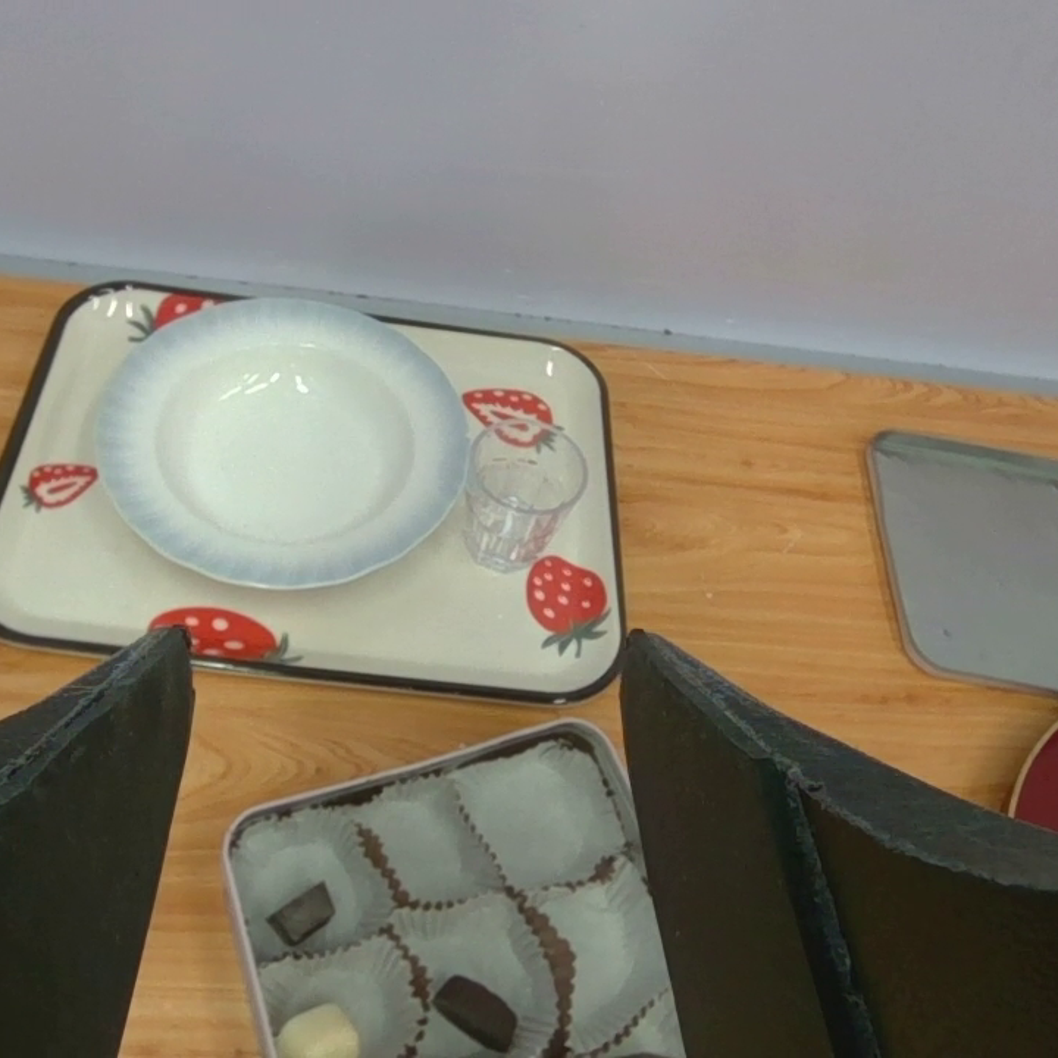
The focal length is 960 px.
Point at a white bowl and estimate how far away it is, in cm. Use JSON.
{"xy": [282, 438], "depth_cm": 56.8}
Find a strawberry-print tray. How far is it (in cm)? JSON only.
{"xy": [438, 626], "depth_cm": 52.7}
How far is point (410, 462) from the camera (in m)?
0.554
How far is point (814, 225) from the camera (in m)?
0.626
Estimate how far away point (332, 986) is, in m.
0.398
